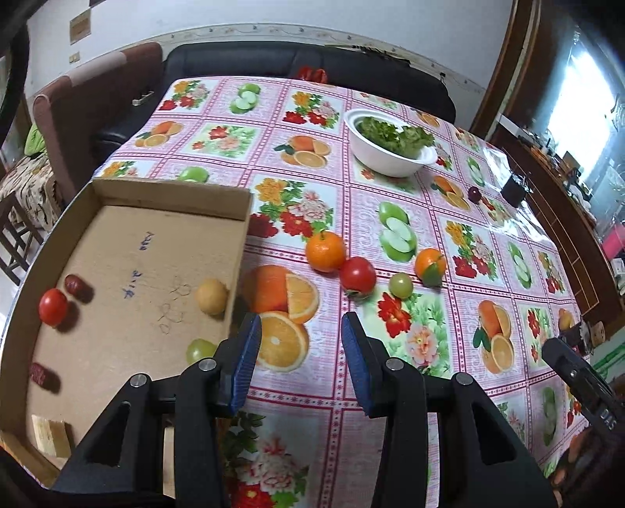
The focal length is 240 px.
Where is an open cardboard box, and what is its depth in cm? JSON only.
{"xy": [128, 274], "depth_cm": 17.3}
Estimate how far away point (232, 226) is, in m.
0.225
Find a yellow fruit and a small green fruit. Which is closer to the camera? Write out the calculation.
Yellow fruit: at (210, 296), depth ≈ 15.9 cm
Small green fruit: at (400, 285), depth ≈ 19.9 cm
Depths: 15.9 < 19.9
Closer: yellow fruit
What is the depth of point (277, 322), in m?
0.180
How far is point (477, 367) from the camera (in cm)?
17.0
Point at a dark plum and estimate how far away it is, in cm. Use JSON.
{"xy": [475, 194], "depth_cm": 32.4}
